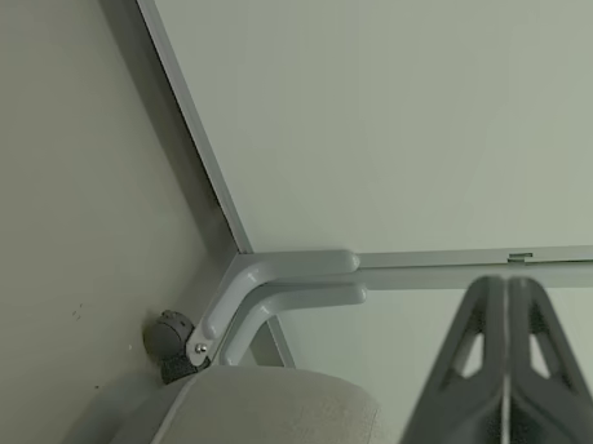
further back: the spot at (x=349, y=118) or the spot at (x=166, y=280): spot at (x=166, y=280)
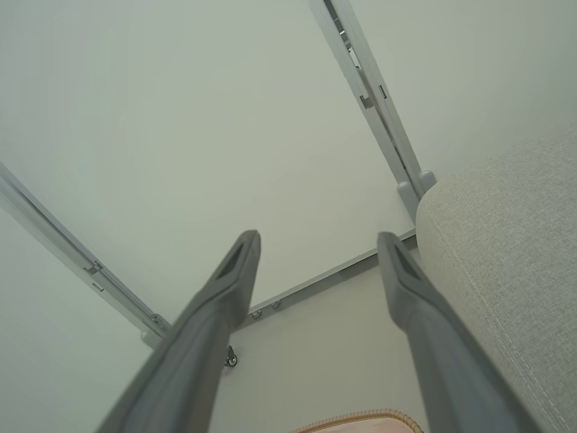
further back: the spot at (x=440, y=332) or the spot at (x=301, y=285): spot at (x=301, y=285)
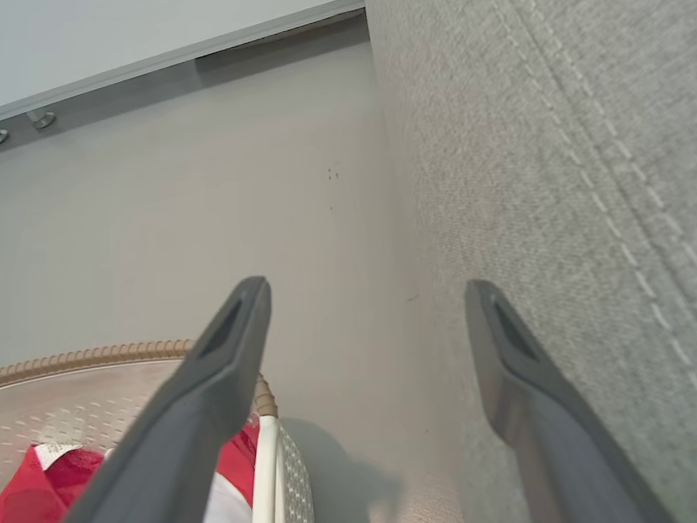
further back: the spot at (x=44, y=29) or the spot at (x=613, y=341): spot at (x=44, y=29)
